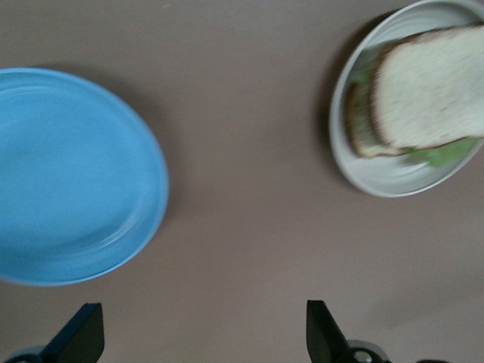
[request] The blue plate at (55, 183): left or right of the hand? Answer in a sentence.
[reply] Relative to the gripper, the blue plate at (55, 183) is on the left.
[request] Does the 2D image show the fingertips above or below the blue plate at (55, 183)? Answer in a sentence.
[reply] In the 2D image, the fingertips are below the blue plate at (55, 183).
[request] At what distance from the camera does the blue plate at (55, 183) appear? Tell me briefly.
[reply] The depth of the blue plate at (55, 183) is 30.5 cm.
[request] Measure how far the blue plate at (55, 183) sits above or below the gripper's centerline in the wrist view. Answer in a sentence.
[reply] To line the gripper up with the blue plate at (55, 183) in its own frame, it must move 4.5 cm up.
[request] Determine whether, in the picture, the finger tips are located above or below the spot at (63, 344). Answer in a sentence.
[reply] The finger tips appear above the spot at (63, 344) in the picture.
